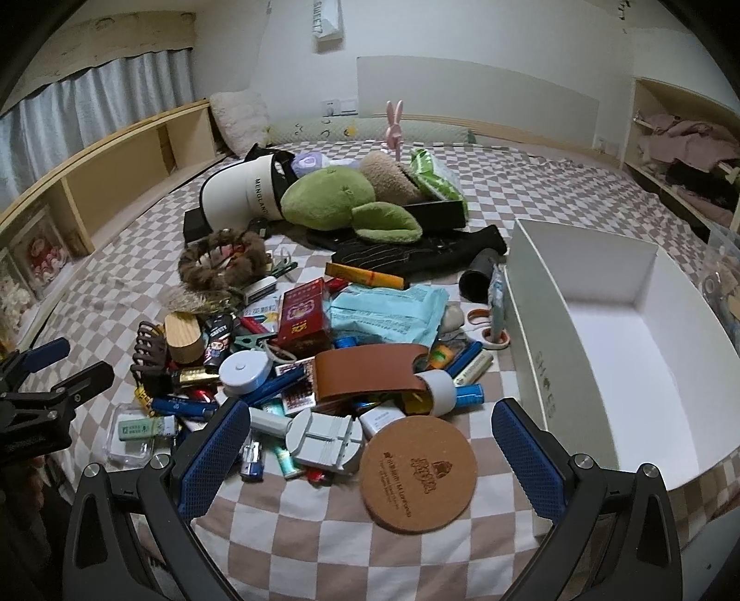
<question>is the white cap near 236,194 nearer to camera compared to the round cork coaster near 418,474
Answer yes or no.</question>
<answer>no</answer>
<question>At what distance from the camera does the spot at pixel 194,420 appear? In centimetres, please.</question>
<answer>23.4 cm</answer>
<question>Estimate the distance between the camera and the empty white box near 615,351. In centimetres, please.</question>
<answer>27.0 cm</answer>
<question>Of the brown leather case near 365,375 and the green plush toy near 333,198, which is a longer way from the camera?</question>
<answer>the green plush toy</answer>
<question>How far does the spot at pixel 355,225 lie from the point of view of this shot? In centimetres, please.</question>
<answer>44.4 cm</answer>
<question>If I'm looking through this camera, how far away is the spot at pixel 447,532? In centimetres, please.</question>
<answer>17.1 cm</answer>
